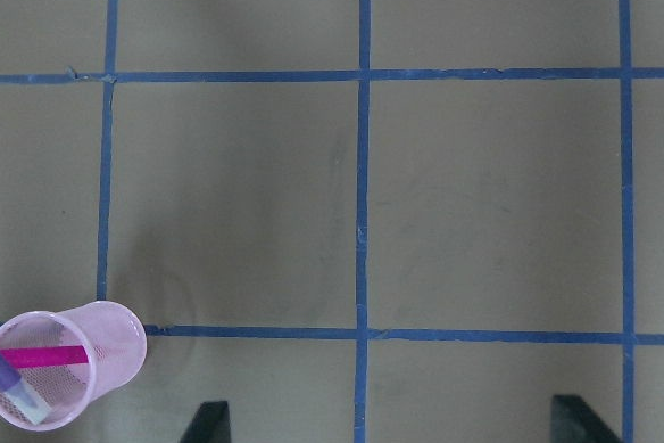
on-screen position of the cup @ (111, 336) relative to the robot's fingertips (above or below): Above.
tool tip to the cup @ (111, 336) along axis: 27 cm.
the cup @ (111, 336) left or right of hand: Left.
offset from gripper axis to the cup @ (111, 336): Left by 21 cm and down by 7 cm.
